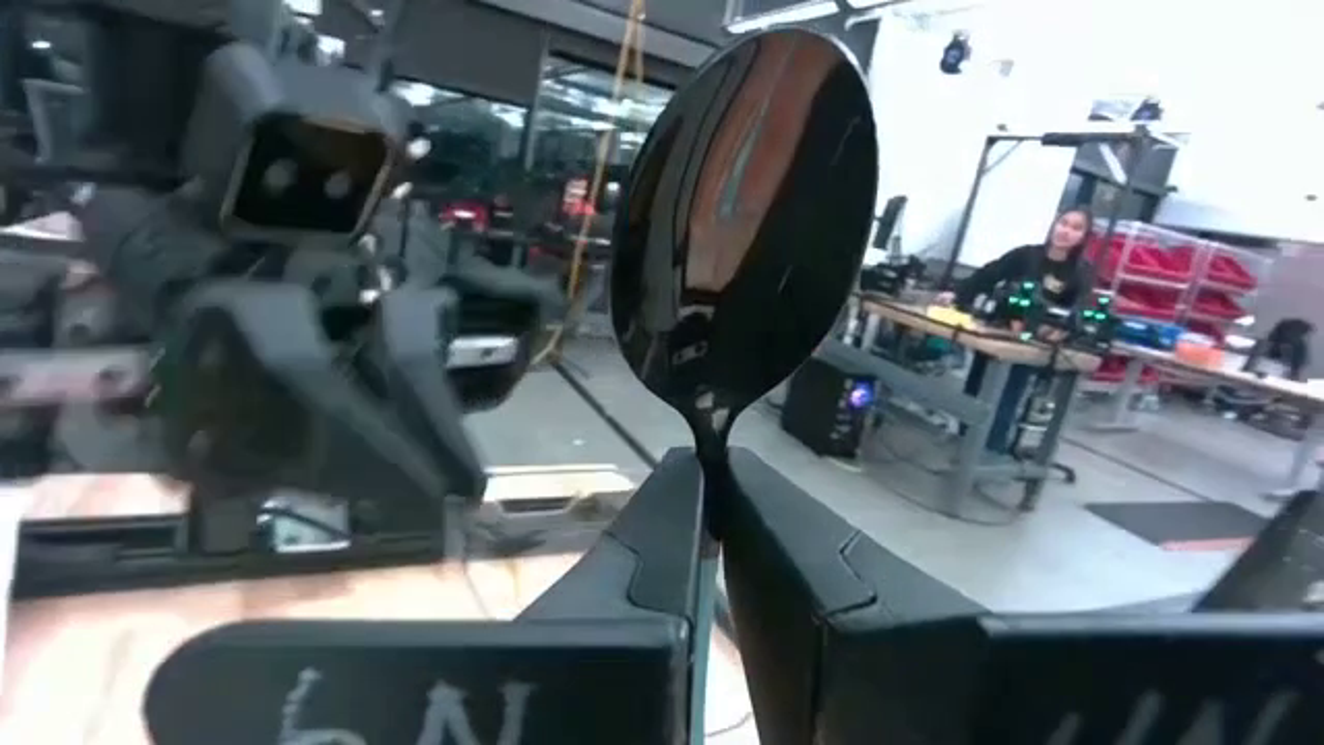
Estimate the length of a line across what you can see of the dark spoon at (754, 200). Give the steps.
Actual span ≈ 5.9 cm
Edge pixels: (657, 396), (835, 40)
Apparent span = √((835 − 657)² + (396 − 40)²) = 398 px
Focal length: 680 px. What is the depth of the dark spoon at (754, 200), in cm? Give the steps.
Depth = focal length × actual span ÷ apparent span = 680 × 5.9 ÷ 398 = 10.1 cm
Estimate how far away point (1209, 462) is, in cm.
479.7
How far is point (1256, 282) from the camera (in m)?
4.57
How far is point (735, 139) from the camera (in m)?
0.10
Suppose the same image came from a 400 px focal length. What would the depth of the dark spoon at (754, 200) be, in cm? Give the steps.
Depth = focal length × actual span ÷ apparent span = 400 × 5.9 ÷ 398 = 5.9 cm
